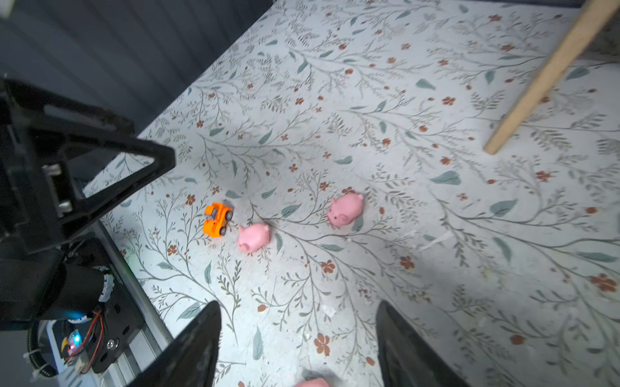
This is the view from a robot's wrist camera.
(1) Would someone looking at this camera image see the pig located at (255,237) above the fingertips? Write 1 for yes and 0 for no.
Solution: 1.
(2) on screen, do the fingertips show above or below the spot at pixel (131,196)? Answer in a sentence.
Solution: In the photo, the fingertips are below the spot at pixel (131,196).
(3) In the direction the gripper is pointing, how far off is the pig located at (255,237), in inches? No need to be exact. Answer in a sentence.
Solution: Measured along the approach axis, the fingertips are short of the pig located at (255,237) by 6in.
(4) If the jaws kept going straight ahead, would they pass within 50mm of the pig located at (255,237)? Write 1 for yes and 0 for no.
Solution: 0
